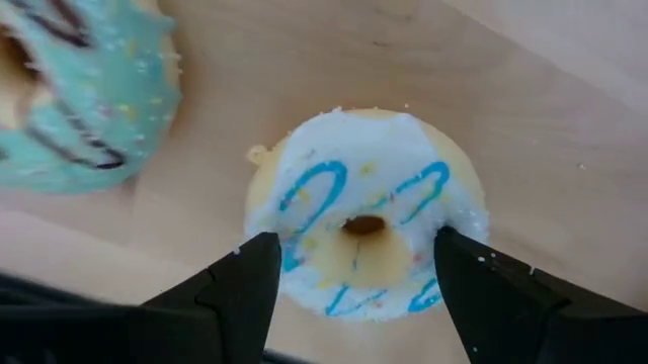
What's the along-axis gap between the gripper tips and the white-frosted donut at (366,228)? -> 0.012 m
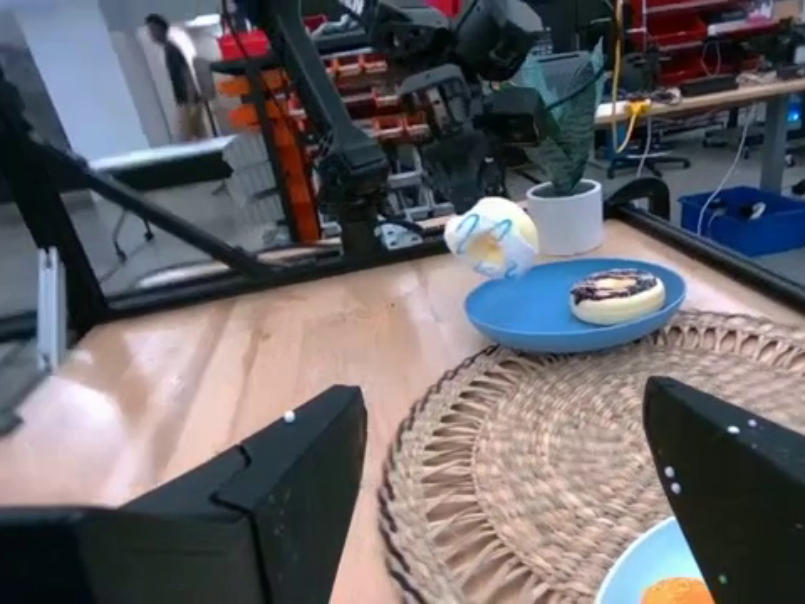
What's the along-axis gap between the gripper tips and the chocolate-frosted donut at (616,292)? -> 0.345 m
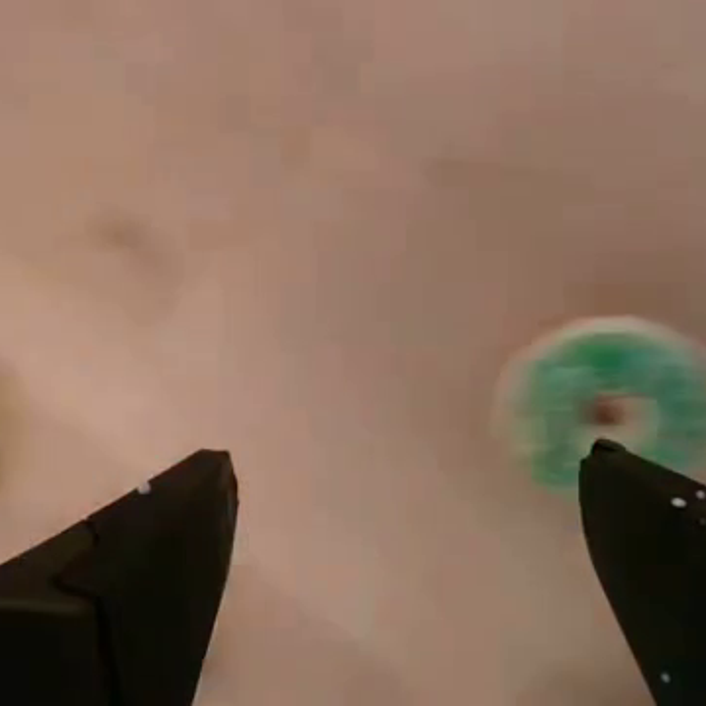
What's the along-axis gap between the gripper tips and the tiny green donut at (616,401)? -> 0.052 m
